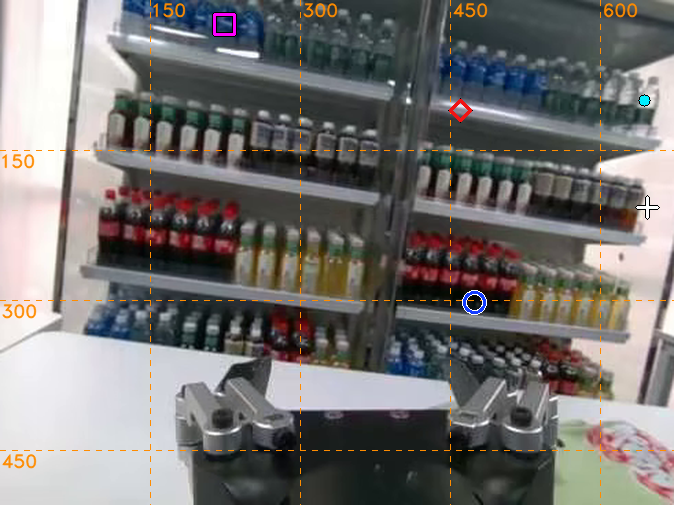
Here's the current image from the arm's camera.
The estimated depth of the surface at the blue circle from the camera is 158 cm.
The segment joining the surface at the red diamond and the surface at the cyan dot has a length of 75 cm.
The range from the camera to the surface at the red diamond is 151 cm.
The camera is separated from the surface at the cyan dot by 168 cm.
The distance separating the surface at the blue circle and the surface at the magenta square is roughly 124 cm.
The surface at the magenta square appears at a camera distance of 145 cm.
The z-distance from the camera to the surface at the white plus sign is 167 cm.
